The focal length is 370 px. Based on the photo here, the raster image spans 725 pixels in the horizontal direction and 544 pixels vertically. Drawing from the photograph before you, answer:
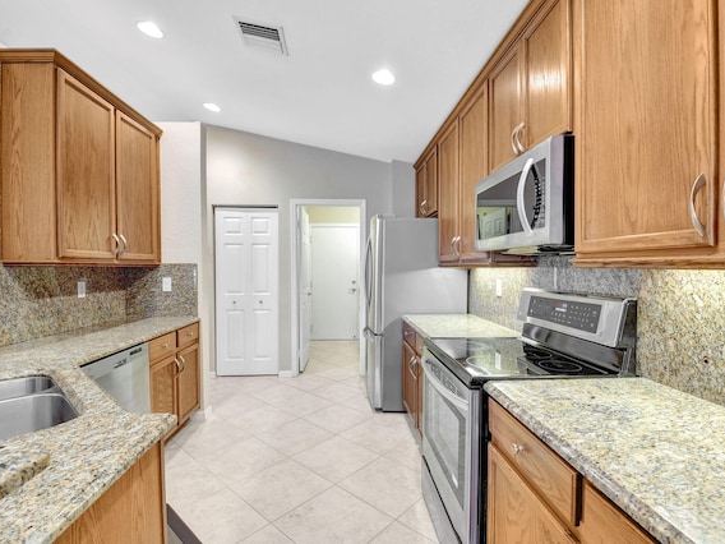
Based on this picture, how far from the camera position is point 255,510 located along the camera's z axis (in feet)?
6.32

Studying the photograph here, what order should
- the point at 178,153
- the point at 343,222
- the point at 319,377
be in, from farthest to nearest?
1. the point at 343,222
2. the point at 319,377
3. the point at 178,153

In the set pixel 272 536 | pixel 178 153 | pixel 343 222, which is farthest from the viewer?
pixel 343 222

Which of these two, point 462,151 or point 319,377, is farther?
point 319,377

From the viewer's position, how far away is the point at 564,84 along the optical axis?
1.34 meters

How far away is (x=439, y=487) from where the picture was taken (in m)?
1.74

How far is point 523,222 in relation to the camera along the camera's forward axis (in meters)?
1.45

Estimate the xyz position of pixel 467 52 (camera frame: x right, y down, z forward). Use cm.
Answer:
(54, -113, 193)

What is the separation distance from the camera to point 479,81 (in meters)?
2.08

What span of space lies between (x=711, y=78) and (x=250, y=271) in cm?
404

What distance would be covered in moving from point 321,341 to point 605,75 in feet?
17.9

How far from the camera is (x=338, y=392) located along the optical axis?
12.1 ft

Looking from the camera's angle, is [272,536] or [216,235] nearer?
[272,536]

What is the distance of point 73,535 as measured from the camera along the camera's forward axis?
0.65 metres

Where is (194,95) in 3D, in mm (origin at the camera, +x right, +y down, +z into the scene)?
(-1511, -1587, 3301)

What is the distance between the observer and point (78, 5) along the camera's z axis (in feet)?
7.70

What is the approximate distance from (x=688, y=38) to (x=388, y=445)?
8.33 feet

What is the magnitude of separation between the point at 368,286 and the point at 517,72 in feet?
6.79

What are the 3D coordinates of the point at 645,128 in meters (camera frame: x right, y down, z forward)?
(0.75, -0.38, 1.00)

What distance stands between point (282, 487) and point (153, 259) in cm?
195

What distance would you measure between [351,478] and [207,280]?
2.02m

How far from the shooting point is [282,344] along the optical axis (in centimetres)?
421

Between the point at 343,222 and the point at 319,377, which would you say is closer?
the point at 319,377
